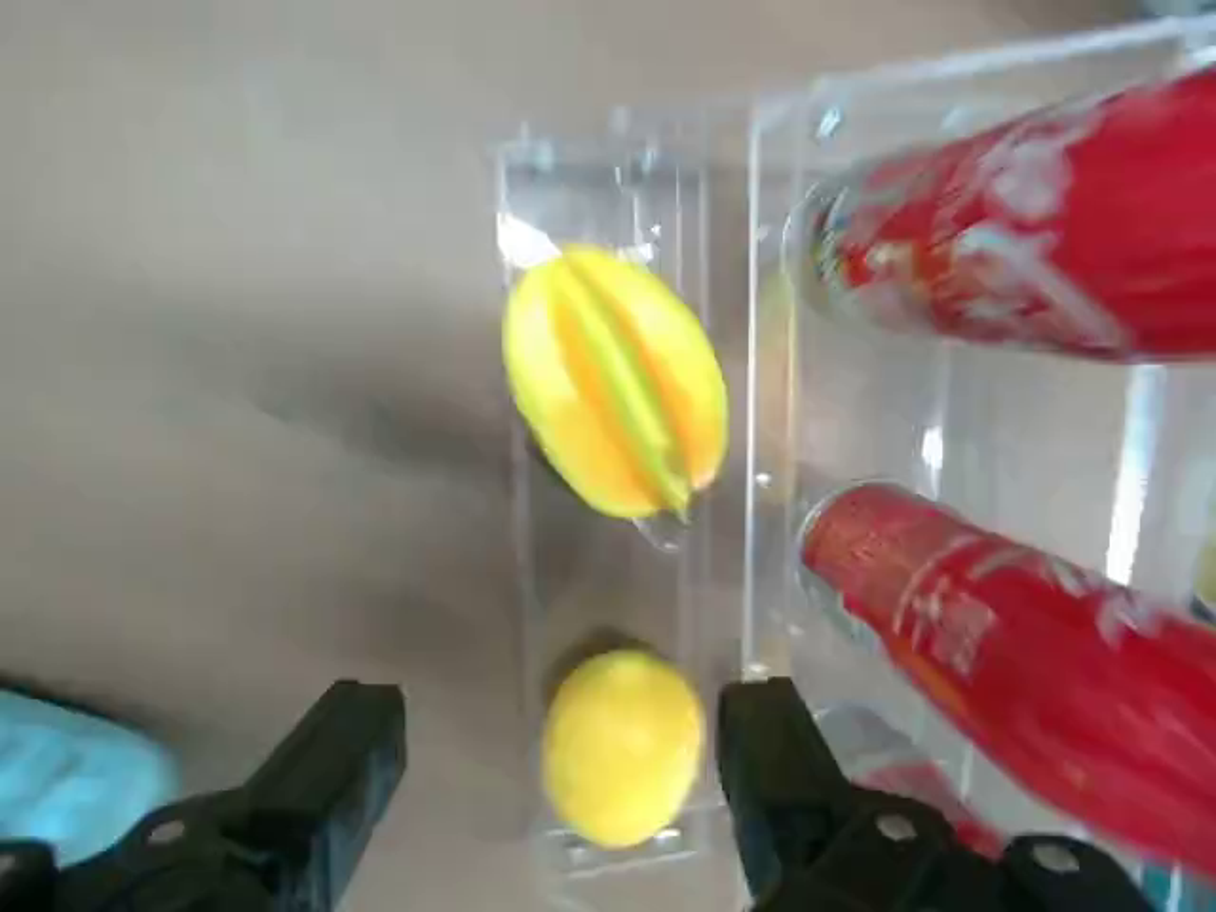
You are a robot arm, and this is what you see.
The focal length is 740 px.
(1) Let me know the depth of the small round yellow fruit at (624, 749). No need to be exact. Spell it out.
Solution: twenty-nine centimetres
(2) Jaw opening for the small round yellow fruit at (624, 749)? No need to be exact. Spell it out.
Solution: seven centimetres
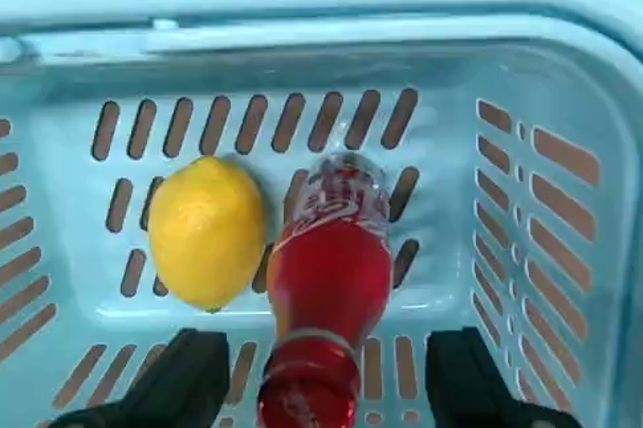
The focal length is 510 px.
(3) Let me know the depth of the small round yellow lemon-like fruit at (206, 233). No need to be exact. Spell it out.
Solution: twenty-six centimetres
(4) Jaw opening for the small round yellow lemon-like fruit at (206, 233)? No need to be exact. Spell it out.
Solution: six centimetres
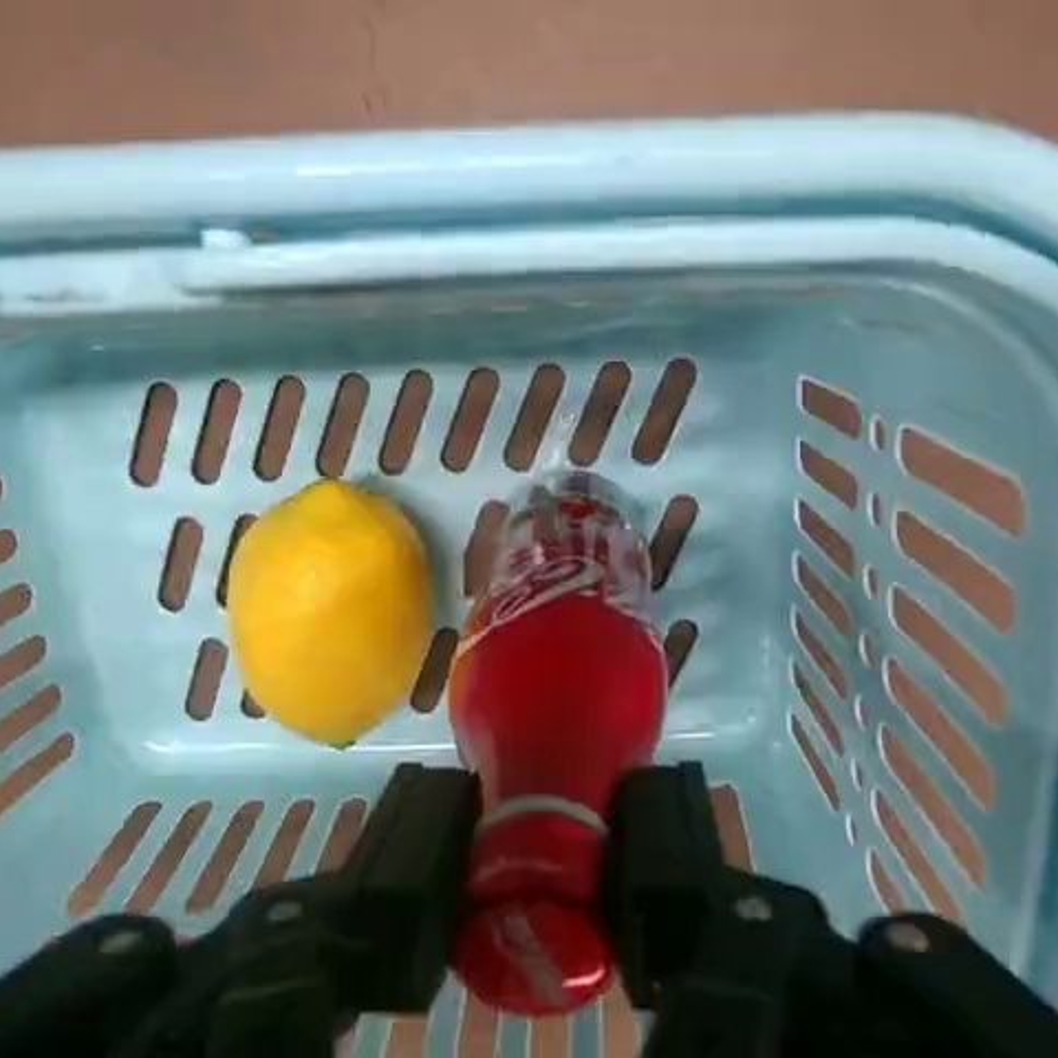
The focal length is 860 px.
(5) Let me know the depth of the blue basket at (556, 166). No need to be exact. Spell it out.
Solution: ten centimetres
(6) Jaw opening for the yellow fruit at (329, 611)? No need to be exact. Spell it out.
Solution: six centimetres
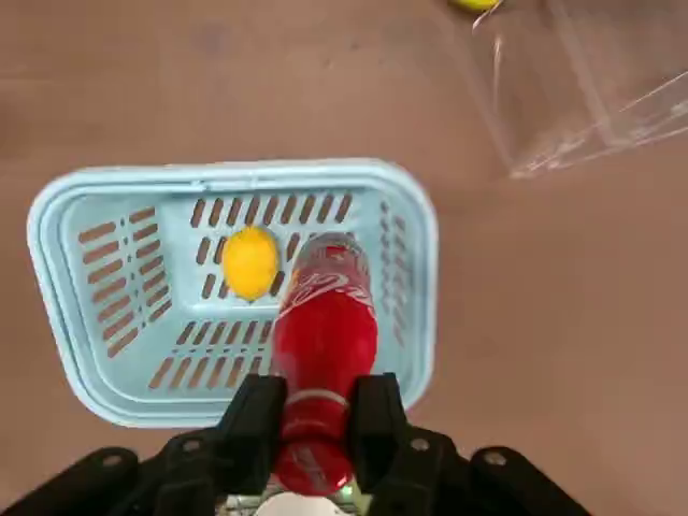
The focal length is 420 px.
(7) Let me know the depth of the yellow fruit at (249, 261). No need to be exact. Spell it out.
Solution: forty-six centimetres
